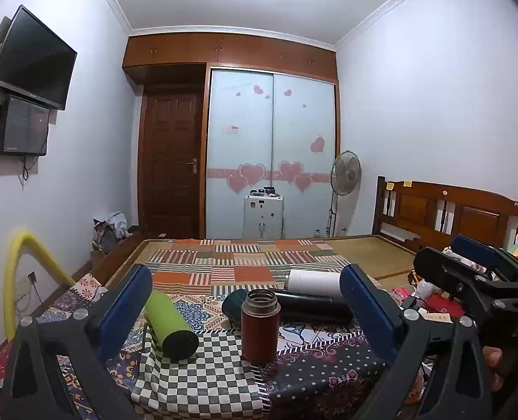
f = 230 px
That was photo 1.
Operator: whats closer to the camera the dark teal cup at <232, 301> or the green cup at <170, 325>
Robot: the green cup
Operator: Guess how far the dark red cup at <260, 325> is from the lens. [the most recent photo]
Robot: 0.30 metres
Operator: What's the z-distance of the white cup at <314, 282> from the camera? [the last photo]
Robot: 0.48 metres
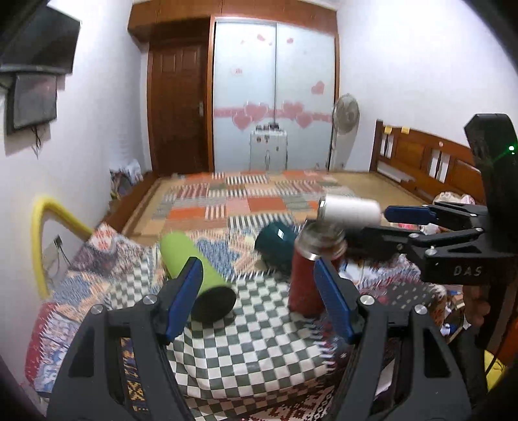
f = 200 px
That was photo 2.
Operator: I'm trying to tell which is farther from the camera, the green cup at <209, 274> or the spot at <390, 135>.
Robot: the spot at <390, 135>
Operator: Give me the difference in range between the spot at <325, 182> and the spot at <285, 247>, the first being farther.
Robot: 1.03 metres
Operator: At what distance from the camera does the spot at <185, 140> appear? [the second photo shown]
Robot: 2.52 metres
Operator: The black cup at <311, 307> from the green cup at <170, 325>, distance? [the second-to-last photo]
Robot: 0.27 metres
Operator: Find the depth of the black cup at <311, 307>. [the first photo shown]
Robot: 0.42 metres
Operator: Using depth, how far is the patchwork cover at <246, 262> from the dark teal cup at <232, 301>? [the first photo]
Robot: 0.81 metres
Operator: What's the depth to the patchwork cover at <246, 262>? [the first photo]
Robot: 1.22 metres
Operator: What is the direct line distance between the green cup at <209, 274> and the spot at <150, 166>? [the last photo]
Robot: 2.86 metres
